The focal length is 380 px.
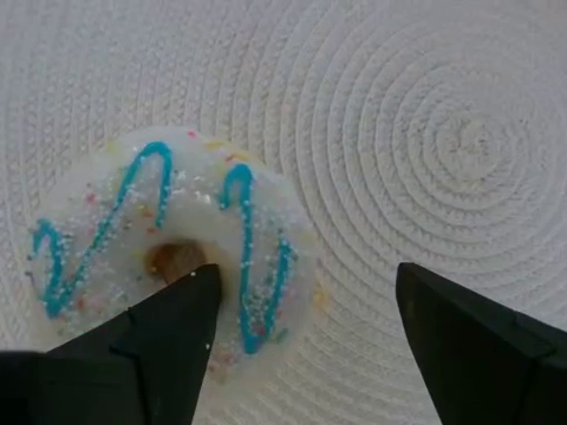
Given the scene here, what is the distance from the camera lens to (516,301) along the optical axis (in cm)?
13.7

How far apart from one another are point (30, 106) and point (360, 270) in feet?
0.402

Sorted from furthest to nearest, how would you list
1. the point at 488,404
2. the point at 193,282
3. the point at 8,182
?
1. the point at 8,182
2. the point at 193,282
3. the point at 488,404

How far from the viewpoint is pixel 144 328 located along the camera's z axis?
6.7 centimetres

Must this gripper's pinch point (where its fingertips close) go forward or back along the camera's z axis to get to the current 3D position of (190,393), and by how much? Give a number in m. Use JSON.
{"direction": "back", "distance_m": 0.028}

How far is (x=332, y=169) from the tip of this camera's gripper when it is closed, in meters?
0.042

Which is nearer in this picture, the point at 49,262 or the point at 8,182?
the point at 49,262

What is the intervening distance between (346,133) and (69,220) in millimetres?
89

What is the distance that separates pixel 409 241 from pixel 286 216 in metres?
0.055

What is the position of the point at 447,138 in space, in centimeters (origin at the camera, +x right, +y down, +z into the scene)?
(5.8, -2.6, 13.6)

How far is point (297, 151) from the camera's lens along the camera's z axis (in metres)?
0.131

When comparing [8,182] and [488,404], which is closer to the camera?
[488,404]

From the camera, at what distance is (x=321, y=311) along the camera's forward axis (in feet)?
0.427

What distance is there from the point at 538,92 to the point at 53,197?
163mm

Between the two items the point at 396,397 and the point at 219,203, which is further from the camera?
the point at 396,397

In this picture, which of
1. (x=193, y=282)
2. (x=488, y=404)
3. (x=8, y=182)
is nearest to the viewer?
(x=488, y=404)

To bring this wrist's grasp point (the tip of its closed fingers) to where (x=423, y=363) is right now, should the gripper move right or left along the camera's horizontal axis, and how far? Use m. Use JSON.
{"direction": "right", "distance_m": 0.025}

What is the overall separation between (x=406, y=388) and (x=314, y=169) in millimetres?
83

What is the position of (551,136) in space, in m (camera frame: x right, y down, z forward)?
(0.097, -0.028, 0.140)

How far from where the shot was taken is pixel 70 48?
124mm

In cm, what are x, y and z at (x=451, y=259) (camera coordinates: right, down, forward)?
(5.9, 1.6, 13.5)

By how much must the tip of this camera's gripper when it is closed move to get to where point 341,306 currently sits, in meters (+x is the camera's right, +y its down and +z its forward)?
(0.012, 0.012, 0.021)

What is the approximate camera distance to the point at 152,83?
12.7cm

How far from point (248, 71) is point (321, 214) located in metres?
0.054

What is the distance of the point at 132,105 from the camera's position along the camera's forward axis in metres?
0.126

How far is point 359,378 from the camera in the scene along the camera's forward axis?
131mm

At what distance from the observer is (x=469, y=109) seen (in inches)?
5.39
